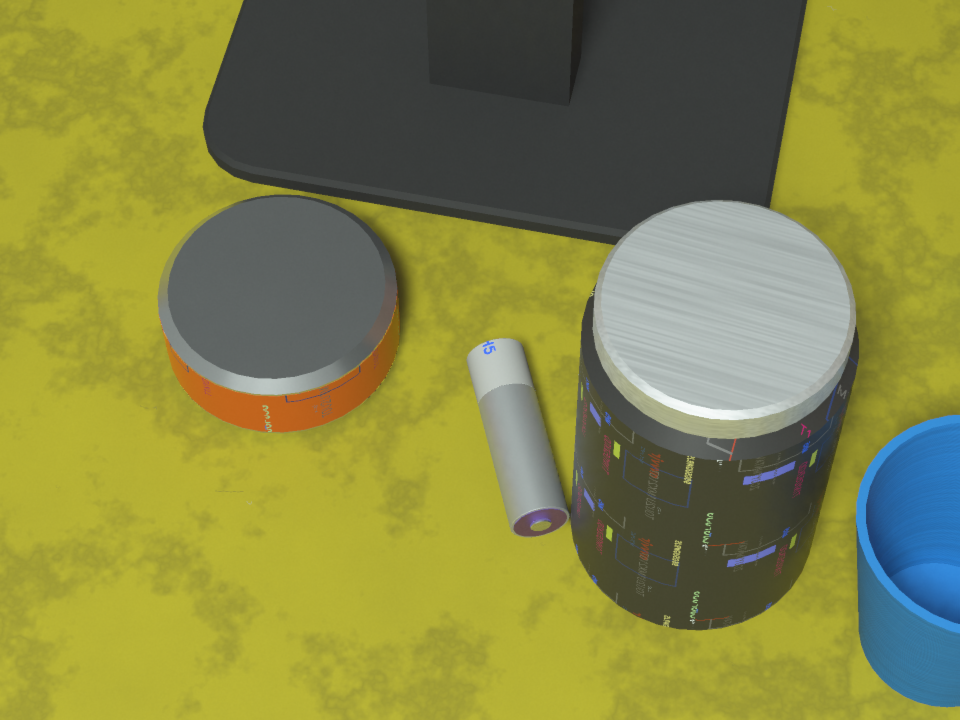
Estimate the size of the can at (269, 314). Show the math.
Real size ≈ 8.3 cm
Edge pixels: (162, 327), (397, 300)
Apparent size = sqrt((397 - 162)^2 + (327 - 300)^2) = 237 px
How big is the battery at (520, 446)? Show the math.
Real size ≈ 7.3 cm
Edge pixels: (492, 340), (543, 534)
Apparent size = sqrt((543 - 492)^2 + (534 - 340)^2) = 201 px
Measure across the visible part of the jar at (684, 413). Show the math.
Real size ≈ 8.1 cm
Edge pixels: (577, 407), (843, 422)
Apparent size = sqrt((843 - 577)^2 + (422 - 407)^2) = 266 px
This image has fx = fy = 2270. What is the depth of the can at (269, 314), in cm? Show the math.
Distance = focal length * real size / apparent size = 2270 * 8.3 / 237 = 79.5 cm
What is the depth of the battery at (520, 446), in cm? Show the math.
Distance = focal length * real size / apparent size = 2270 * 7.3 / 201 = 82.4 cm
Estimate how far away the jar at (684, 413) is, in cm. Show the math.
Distance = focal length * real size / apparent size = 2270 * 8.1 / 266 = 69.1 cm
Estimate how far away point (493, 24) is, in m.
0.841
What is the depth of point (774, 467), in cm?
67.0
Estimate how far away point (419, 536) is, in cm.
78.8
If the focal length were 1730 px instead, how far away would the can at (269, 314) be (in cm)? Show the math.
Distance = focal length * real size / apparent size = 1730 * 8.3 / 237 = 60.6 cm
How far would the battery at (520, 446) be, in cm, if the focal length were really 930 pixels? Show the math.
Distance = focal length * real size / apparent size = 930 * 7.3 / 201 = 33.8 cm
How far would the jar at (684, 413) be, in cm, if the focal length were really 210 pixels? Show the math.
Distance = focal length * real size / apparent size = 210 * 8.1 / 266 = 6.4 cm
